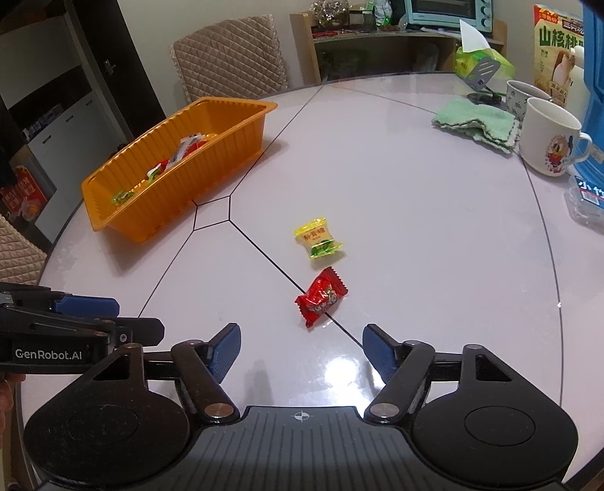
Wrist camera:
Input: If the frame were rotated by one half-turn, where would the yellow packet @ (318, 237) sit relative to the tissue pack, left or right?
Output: Right
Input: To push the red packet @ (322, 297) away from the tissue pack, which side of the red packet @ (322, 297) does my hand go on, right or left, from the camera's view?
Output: Right
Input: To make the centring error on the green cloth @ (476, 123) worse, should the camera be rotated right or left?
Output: Left
